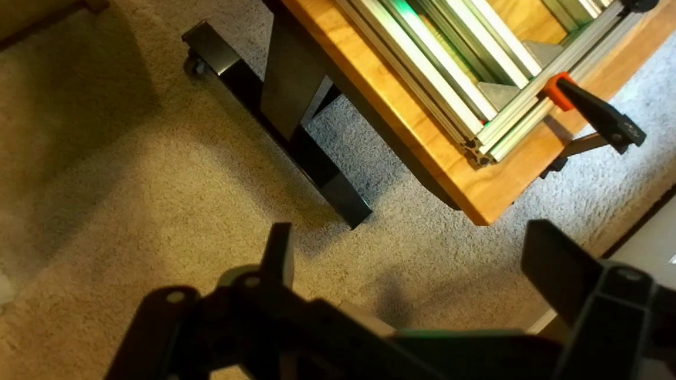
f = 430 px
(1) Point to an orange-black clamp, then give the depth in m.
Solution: (595, 112), 0.436 m
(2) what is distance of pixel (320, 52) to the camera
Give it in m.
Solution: 0.511 m
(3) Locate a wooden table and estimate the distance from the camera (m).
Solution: (483, 200), 0.469 m
